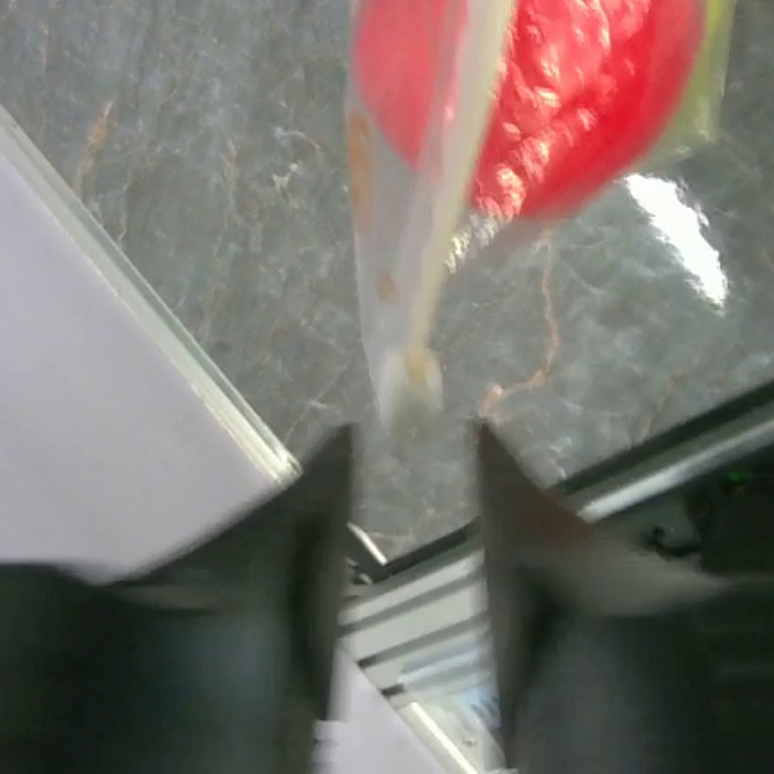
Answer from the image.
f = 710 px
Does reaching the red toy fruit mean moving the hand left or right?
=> right
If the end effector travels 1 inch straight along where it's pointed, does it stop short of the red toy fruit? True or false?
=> True.
